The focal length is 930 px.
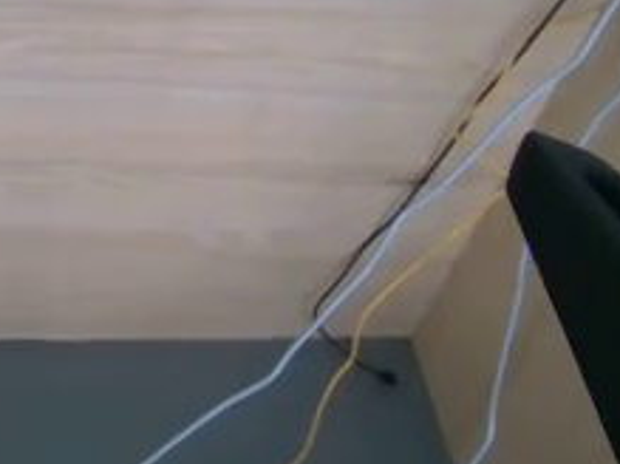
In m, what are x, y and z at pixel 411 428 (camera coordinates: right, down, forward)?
(0.116, 0.243, 1.214)

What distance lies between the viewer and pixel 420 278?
1.21 metres

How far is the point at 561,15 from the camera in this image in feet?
3.07

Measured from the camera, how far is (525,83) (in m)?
1.00

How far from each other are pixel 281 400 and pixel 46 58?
1.786ft

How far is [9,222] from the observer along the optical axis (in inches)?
38.47

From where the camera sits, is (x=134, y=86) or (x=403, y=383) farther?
(x=403, y=383)

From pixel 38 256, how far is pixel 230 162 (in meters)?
0.25

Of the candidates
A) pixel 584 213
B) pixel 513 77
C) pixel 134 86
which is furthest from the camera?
pixel 513 77

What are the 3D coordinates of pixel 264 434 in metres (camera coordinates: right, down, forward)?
(-0.059, 0.244, 1.145)

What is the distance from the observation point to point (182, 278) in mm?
1125

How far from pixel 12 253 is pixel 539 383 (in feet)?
1.90

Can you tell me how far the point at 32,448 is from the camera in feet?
3.42

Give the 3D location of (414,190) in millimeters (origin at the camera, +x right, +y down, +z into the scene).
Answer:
(111, -45, 1104)

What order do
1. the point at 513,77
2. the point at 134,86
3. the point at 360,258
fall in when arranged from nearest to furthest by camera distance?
the point at 134,86 → the point at 513,77 → the point at 360,258

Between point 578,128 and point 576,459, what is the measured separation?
1.079 feet

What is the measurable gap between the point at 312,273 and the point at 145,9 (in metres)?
0.46

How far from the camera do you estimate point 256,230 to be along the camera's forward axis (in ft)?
3.57

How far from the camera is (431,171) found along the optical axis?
108.6 centimetres

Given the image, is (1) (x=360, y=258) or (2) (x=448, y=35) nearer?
(2) (x=448, y=35)

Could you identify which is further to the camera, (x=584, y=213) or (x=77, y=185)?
(x=77, y=185)

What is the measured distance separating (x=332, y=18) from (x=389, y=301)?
455 mm

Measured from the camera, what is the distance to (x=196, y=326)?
1.20 metres
